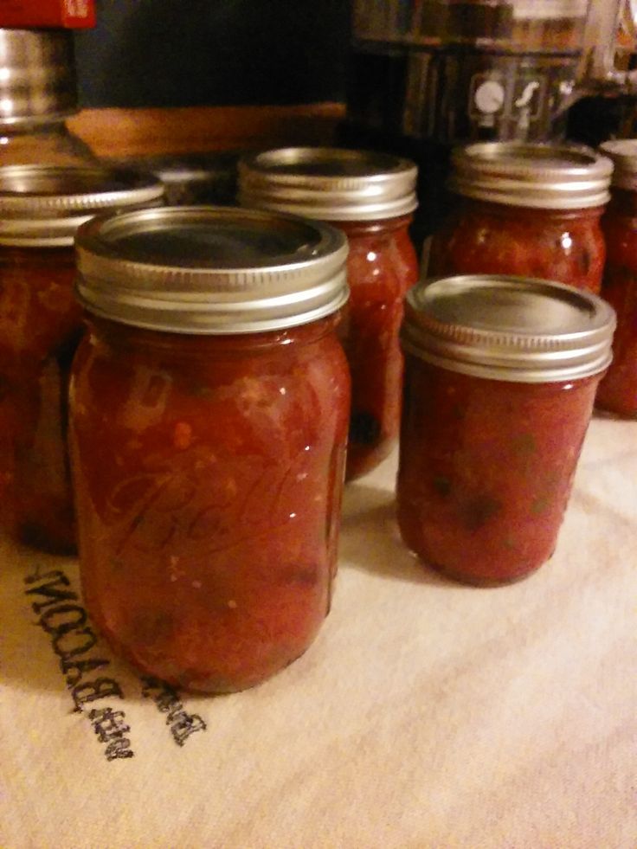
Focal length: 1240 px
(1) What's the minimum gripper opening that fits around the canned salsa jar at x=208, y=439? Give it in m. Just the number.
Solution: 0.077
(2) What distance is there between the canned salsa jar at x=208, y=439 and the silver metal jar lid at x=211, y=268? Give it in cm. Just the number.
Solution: 4.7
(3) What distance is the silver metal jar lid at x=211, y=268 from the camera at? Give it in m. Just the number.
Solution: 0.324
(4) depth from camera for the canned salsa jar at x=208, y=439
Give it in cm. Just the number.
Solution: 33.8
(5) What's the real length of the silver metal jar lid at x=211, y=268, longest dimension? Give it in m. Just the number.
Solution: 0.071
